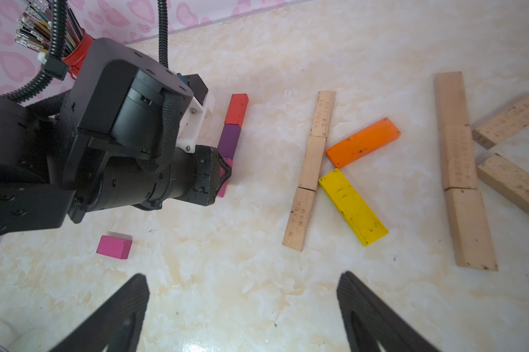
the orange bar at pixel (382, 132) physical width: 0.03 m.
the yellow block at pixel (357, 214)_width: 0.03 m.
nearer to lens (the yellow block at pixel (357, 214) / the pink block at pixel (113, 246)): The yellow block.
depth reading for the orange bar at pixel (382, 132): 0.28 m.
